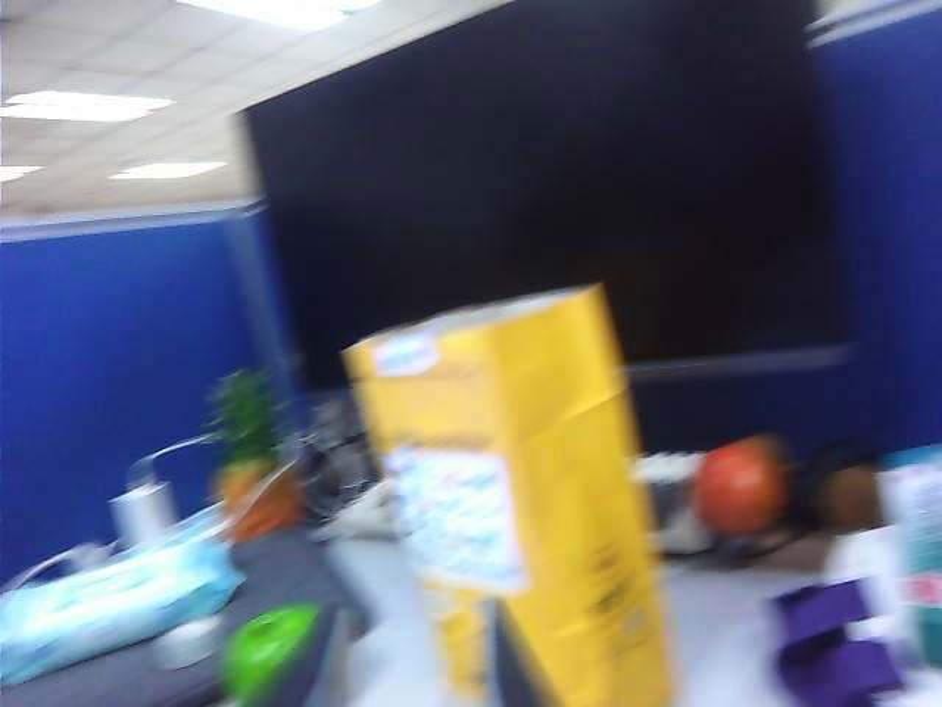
1. is the bag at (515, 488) left of the jaws
True or false?
False
2. Find the distance between the bag and the camera. Use centimetres. Round it. Use a full sentence.
The distance from the camera to the bag comes out to 38 centimeters.
